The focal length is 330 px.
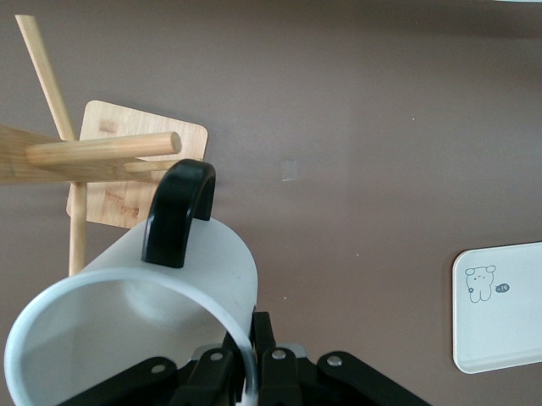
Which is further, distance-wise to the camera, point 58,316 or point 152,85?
point 152,85

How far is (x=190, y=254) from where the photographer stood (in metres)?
0.14

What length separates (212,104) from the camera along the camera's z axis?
0.46 metres

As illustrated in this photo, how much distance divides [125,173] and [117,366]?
0.21 meters

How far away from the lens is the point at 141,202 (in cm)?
44.8

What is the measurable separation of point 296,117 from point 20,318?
423mm

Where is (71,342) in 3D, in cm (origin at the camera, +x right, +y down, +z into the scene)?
(-9.1, 6.2, 14.7)

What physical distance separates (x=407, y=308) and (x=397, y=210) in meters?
0.17

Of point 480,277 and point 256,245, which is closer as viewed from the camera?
point 256,245

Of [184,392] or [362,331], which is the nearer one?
[184,392]

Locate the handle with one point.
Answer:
[175, 211]

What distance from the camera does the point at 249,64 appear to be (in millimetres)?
465

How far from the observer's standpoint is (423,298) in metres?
0.54

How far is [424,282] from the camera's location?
1.780ft

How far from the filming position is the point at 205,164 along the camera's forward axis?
0.464 feet

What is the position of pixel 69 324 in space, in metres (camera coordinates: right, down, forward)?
(-0.092, 0.053, 0.146)

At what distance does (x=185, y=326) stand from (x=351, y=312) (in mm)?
374

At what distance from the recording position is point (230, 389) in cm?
11.6
